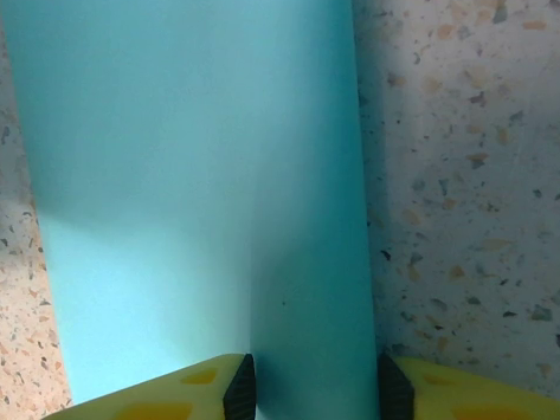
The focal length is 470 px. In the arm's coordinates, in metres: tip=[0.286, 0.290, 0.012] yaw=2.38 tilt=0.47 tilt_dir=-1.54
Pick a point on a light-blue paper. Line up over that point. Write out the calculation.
Light-blue paper: at (182, 58)
Going straight down, the gripper lands at: (318, 376)
Offset right in the image ≈ -0.030 m
Offset up in the image ≈ 0.064 m
Image right, in the arm's axes = (cos(yaw), sin(yaw)) = (cos(2.38), sin(2.38)) = (-0.724, 0.690)
Image up, in the arm's axes = (-sin(yaw), cos(yaw)) = (-0.690, -0.724)
Move = offset right * image right + offset up * image up = -0.030 * (-0.724, 0.690) + 0.064 * (-0.690, -0.724) = (-0.022, -0.067) m
Goal = tip + move = (0.286, 0.290) + (-0.022, -0.067) = (0.264, 0.223) m
Length of the move = sqrt((-0.022)^2 + (-0.067)^2) = 0.071 m
Already lined up (within 0.02 m)? 0.071 >= 0.02, so no
